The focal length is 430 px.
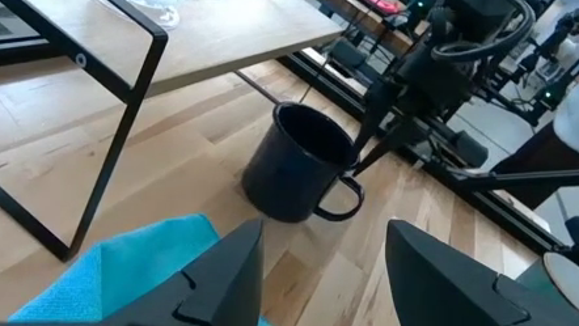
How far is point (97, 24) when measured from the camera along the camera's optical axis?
0.26 meters

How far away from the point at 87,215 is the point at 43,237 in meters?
0.05

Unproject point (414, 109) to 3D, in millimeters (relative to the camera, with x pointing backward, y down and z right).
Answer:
(-421, -53, 124)

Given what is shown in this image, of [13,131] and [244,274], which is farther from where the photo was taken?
[13,131]

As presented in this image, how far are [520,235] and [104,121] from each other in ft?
2.24

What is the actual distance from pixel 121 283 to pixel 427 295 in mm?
249

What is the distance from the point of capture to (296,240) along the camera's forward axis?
1.432ft

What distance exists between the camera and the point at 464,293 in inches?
2.67

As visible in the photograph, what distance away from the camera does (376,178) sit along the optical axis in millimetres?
633

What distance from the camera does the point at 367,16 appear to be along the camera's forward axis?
1.82 metres

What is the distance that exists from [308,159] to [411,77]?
12.6 cm

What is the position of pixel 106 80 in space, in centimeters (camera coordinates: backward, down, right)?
(-23.1, -4.5, -9.9)

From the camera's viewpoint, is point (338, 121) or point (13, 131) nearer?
point (13, 131)

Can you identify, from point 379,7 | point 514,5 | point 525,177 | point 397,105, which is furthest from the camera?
point 379,7

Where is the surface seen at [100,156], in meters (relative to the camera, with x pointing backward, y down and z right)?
(-0.383, -0.006, -0.170)

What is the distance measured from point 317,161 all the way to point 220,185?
113 millimetres

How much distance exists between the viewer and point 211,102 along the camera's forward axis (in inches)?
21.90

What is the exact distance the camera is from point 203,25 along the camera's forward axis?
0.34 m

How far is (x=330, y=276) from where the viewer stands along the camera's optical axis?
421 millimetres

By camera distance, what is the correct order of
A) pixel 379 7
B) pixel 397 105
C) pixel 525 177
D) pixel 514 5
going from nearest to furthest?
pixel 514 5 < pixel 397 105 < pixel 525 177 < pixel 379 7

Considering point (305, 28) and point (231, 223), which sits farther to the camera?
point (305, 28)

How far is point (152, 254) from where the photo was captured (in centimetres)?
31.9

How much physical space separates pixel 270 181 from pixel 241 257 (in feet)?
1.07
